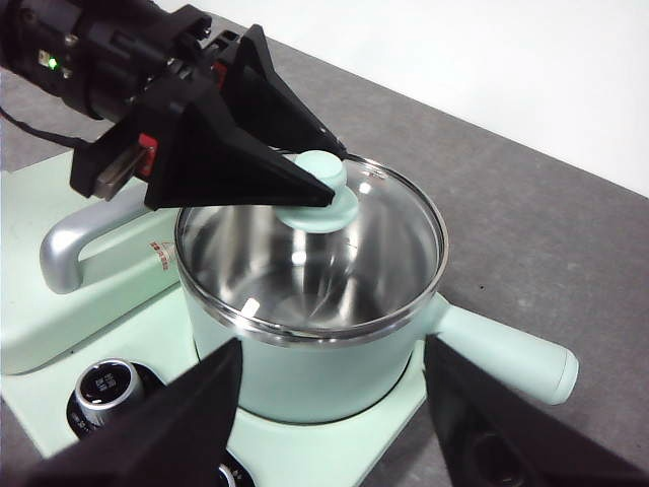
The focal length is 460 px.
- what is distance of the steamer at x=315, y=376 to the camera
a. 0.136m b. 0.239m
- b
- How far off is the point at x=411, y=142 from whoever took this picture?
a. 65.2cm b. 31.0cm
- a
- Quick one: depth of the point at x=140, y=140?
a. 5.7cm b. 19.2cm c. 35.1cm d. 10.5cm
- b
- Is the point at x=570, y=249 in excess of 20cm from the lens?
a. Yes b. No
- a
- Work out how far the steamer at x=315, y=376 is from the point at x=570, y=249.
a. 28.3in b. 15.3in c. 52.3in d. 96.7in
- b
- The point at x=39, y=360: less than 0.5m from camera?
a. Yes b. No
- a
